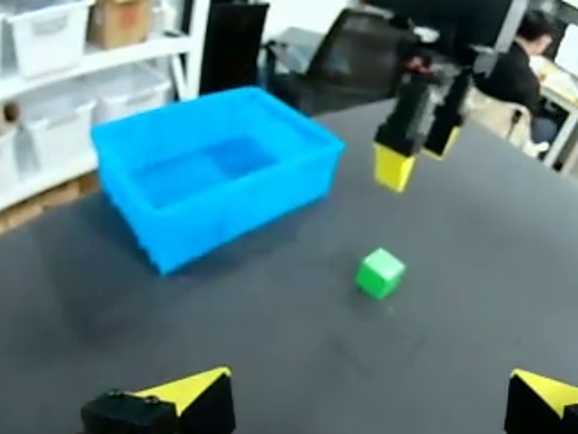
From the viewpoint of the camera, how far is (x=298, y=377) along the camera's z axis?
26.6 cm

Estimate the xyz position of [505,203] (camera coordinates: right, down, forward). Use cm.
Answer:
(33.1, -2.4, 51.7)

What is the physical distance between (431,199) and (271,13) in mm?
2076

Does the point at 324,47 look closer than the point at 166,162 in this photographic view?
No

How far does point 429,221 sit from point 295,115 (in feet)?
0.69

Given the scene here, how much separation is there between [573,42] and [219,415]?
312.3 centimetres

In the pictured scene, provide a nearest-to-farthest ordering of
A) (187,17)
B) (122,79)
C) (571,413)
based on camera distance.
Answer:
(571,413)
(122,79)
(187,17)

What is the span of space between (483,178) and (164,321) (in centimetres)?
52.8

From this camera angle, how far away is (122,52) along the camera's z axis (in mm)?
1197

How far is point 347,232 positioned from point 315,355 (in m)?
0.16

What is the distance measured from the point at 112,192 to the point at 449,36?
332mm

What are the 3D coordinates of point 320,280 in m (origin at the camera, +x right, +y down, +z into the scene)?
(0.028, 0.059, 0.345)

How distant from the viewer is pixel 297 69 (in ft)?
4.55

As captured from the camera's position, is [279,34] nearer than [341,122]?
No

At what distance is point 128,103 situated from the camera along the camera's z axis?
53.73 inches

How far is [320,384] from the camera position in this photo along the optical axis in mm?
264

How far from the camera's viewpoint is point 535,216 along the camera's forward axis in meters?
0.51

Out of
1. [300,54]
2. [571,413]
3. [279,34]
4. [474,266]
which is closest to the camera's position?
[571,413]

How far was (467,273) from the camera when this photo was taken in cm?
38.2

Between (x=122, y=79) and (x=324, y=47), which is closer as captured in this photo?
(x=324, y=47)

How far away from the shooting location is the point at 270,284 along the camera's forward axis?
33.3 centimetres

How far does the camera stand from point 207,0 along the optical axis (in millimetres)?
1292

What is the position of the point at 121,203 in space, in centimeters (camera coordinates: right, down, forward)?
(-16.4, -1.4, 34.2)
